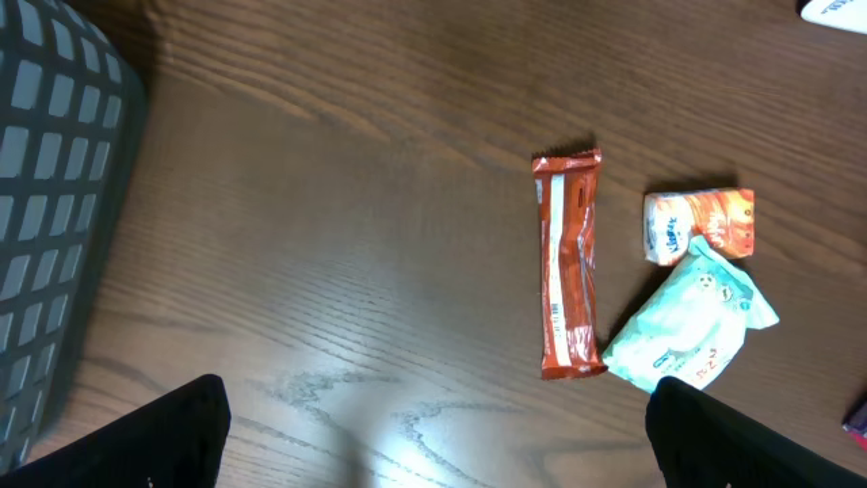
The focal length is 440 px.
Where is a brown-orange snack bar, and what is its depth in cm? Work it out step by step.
Position in the image: (566, 175)
Endpoints: (566, 157), (572, 378)
Span in the image = √((572 - 566)² + (378 - 157)²) = 221 px
Physical span ≈ 17.8 cm
Depth = focal length · physical span / span in the image = 440 · 17.8 / 221 = 35.4 cm
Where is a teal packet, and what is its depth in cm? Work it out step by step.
Position in the image: (679, 340)
Endpoints: (643, 388), (742, 271)
Span in the image = √((742 - 643)² + (388 - 271)²) = 153 px
Physical span ≈ 11.4 cm
Depth = focal length · physical span / span in the image = 440 · 11.4 / 153 = 32.8 cm
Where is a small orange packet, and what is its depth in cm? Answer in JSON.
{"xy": [711, 214], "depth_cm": 32.6}
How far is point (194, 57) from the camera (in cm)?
33.9
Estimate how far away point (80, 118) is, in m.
0.264
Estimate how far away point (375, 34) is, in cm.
34.0
